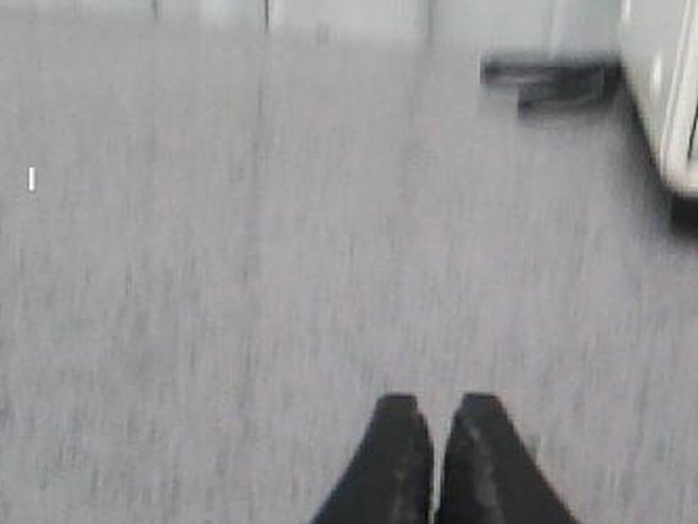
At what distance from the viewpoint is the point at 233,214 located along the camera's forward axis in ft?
1.343

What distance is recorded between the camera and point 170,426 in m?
0.286

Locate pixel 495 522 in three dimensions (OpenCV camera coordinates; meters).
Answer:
(0.012, 0.021, 0.086)

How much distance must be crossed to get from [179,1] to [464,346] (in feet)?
1.373

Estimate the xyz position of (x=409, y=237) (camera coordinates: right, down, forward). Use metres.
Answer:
(0.023, -0.009, 0.396)

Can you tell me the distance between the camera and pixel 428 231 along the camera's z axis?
1.321ft

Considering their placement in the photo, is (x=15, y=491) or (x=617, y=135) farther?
(x=617, y=135)

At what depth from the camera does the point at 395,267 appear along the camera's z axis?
374mm

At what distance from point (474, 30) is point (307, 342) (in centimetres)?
38.5

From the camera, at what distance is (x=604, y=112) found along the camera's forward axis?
0.548m

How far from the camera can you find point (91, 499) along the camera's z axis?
26.0cm

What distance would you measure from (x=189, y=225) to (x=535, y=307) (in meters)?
0.136

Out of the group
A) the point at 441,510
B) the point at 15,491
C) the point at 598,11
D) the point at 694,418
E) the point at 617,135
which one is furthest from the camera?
the point at 598,11

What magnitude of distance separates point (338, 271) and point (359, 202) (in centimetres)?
6.2

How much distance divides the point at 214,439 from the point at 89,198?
168 mm

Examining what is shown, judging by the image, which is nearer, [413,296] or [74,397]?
[74,397]

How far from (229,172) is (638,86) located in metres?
0.188

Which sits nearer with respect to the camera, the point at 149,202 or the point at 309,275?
the point at 309,275

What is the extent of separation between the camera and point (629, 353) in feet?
1.072

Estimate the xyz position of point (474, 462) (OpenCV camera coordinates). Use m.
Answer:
(0.012, 0.018, 0.096)

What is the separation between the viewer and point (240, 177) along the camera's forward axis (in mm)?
444

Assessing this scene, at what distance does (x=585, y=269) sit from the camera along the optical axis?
37.8cm

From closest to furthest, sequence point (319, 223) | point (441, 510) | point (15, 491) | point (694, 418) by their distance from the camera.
point (441, 510), point (15, 491), point (694, 418), point (319, 223)
